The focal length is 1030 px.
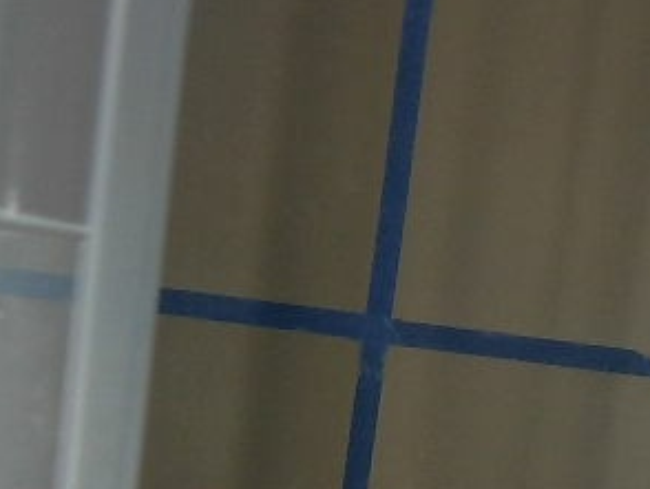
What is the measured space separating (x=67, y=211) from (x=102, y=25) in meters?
0.068

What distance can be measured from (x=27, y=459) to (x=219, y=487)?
7.2 centimetres

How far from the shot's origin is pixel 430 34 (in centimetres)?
38.5

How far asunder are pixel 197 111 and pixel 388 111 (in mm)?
69

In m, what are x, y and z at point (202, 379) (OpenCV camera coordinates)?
(-0.046, 0.051, 0.396)

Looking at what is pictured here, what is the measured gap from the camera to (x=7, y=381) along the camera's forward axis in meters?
0.400

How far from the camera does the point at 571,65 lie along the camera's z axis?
38.2 centimetres

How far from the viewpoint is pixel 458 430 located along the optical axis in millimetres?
391

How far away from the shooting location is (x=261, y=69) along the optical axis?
389 millimetres

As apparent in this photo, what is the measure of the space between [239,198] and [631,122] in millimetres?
149

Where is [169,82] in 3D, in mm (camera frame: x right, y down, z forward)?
(-55, -58, 391)

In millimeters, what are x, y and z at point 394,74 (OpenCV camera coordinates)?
(26, -63, 386)

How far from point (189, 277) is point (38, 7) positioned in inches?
4.25

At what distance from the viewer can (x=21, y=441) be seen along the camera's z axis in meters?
0.401

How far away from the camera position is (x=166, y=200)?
15.49 inches

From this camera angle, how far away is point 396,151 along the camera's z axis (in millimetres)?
388

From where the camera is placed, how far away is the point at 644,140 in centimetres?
38.2

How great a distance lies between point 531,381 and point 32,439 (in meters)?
0.190
